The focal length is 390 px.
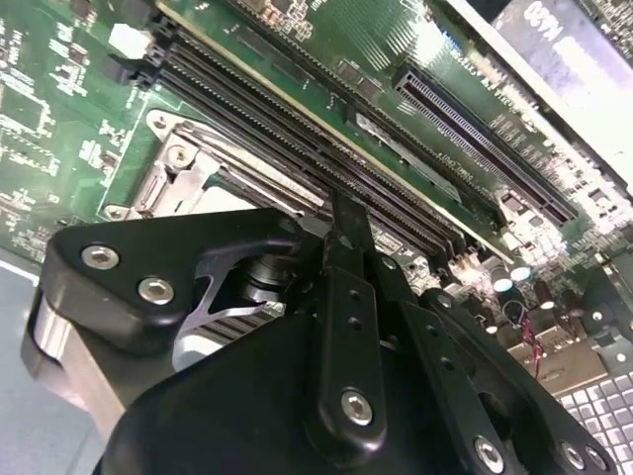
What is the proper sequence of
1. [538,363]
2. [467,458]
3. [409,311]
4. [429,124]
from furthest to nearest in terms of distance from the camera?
[538,363] > [429,124] > [409,311] > [467,458]

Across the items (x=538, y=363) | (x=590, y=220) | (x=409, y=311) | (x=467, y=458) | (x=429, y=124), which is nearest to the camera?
(x=467, y=458)

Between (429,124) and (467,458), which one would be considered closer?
(467,458)

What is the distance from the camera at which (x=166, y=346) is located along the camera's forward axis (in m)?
0.074

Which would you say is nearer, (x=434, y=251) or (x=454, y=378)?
(x=454, y=378)

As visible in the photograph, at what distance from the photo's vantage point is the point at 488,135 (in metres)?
0.135

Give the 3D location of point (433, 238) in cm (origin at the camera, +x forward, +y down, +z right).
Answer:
(17.2, 0.2, 5.2)

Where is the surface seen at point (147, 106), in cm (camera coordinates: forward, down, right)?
(14.5, -4.8, -6.2)

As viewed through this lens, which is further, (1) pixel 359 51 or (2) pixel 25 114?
(2) pixel 25 114

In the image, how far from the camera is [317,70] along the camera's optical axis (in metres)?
0.127

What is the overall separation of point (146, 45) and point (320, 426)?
0.374 feet

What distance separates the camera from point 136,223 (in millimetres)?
87

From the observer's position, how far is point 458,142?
140 millimetres

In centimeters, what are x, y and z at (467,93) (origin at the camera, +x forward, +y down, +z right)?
(13.3, -4.8, 5.2)

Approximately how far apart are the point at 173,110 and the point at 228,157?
26 millimetres

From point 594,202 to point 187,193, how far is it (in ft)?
0.544

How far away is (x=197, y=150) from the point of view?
0.488 feet

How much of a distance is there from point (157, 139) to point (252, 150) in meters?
0.038

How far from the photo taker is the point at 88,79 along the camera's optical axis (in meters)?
0.139

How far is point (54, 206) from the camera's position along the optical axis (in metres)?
0.180

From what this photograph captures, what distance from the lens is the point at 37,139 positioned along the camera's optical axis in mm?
157

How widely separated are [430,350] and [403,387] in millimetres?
11

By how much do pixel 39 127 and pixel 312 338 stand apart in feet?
0.475
